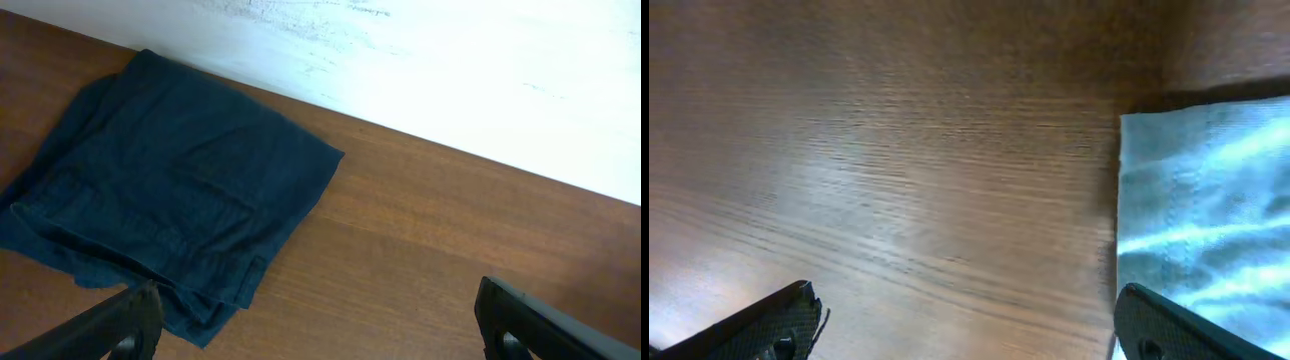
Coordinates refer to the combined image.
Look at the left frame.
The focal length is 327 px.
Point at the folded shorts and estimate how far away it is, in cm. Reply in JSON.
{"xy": [171, 200], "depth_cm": 33.7}
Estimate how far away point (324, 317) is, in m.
0.36
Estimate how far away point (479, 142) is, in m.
0.43
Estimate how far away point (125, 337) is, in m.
0.08
